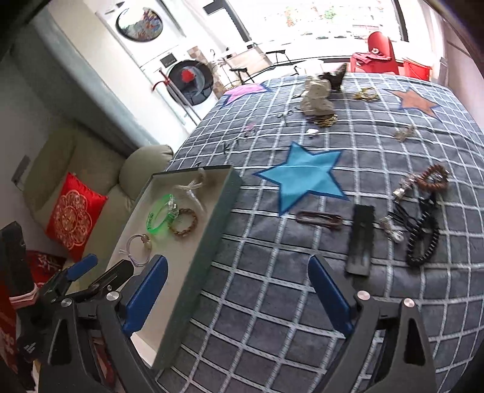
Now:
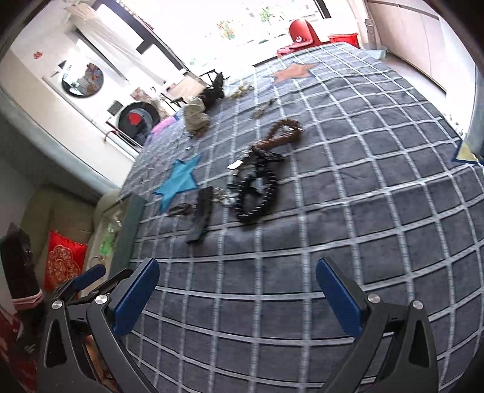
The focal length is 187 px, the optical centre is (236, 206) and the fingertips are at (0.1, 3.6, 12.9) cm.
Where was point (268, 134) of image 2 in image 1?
[425, 172]
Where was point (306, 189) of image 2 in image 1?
[453, 247]
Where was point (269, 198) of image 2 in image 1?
[434, 247]
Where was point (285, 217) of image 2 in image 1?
[439, 269]
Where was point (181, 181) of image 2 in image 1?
[314, 178]
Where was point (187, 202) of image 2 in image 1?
[333, 213]
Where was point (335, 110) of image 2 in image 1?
[465, 174]
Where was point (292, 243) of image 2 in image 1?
[440, 294]
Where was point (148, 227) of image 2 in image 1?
[253, 224]
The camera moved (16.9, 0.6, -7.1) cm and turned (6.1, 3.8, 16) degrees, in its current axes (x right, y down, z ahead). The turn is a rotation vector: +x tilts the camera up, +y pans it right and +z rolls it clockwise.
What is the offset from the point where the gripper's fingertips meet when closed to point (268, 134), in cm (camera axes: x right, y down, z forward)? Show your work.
In image 1: (425, 172)
Lens distortion: too large to triangulate
Depth by eye: about 23.1 cm
Right of the camera: about 4.1 cm
Down from the camera: about -9.6 cm
From the fingertips = (right, down, depth) - fingertips = (4.1, -9.6, 23.1) - (0.1, 3.6, 12.9) = (4.0, -13.2, 10.2) cm
Between the fingers? no
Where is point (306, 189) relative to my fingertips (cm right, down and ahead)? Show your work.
In image 1: (453, 247)
Lens distortion: too large to triangulate
Depth by eye: about 17.4 cm
Right of the camera: about 6.9 cm
Down from the camera: about -1.7 cm
From the fingertips = (right, down, depth) - fingertips = (6.9, -1.7, 17.4) - (0.1, 3.6, 12.9) = (6.8, -5.3, 4.5) cm
Between the fingers? no
